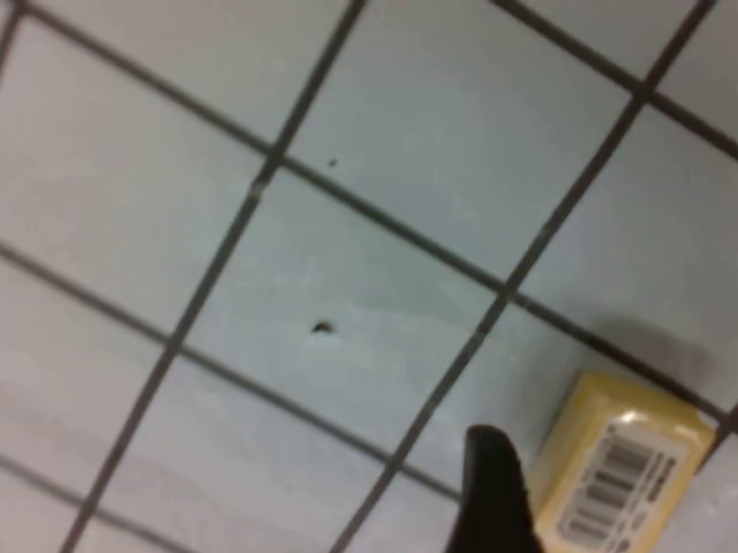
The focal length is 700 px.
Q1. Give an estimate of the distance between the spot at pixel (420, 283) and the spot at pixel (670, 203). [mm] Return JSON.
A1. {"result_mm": 53}

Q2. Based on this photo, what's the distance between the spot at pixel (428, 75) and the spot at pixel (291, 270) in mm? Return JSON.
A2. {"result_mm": 48}

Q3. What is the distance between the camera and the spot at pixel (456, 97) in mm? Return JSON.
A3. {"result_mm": 138}

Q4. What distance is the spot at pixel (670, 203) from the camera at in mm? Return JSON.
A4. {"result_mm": 142}

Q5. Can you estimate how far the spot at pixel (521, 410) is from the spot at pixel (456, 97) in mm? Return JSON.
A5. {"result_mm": 69}

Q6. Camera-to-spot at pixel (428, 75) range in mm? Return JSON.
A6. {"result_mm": 137}

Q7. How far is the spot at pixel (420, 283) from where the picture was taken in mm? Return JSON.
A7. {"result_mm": 149}

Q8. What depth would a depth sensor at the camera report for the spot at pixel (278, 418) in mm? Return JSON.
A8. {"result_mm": 158}

